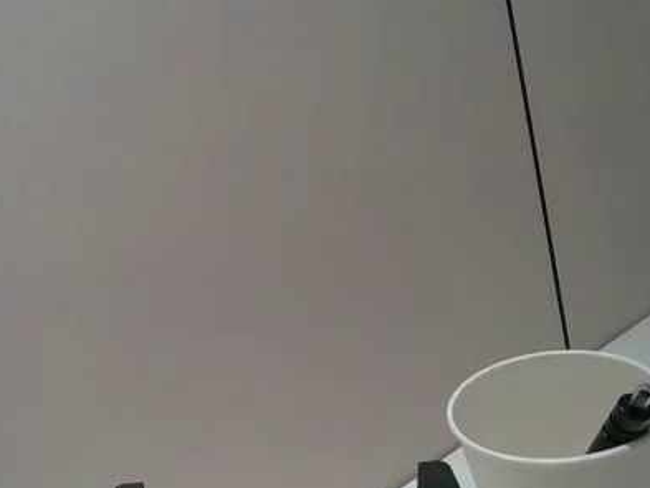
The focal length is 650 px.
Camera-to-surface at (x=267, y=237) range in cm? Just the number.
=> 35.5
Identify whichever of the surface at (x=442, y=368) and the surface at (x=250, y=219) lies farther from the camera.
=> surface at (x=442, y=368)
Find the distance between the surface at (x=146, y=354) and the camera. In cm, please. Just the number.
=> 32.0
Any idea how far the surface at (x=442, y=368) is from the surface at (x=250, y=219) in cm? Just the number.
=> 17.6
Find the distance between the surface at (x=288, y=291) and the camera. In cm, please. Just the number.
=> 36.6
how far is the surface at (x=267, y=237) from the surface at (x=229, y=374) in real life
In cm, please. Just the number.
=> 7.7
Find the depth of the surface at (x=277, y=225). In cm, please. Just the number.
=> 35.9
